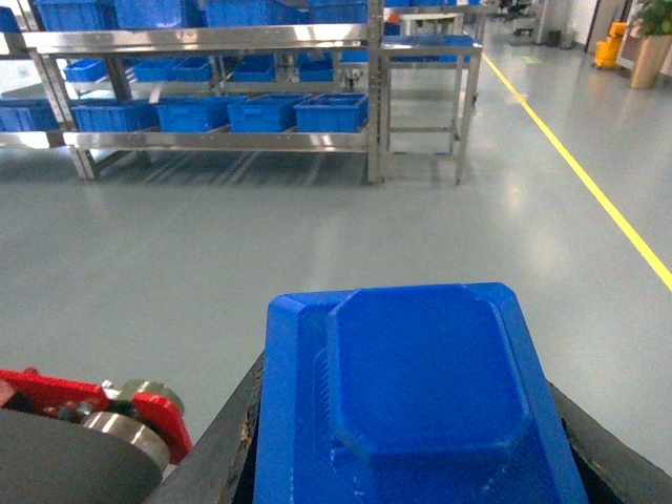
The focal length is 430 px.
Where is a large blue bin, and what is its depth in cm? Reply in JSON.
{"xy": [406, 394], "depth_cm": 6.3}
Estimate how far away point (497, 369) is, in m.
0.07
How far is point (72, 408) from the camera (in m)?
0.39
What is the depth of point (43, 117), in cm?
259.4
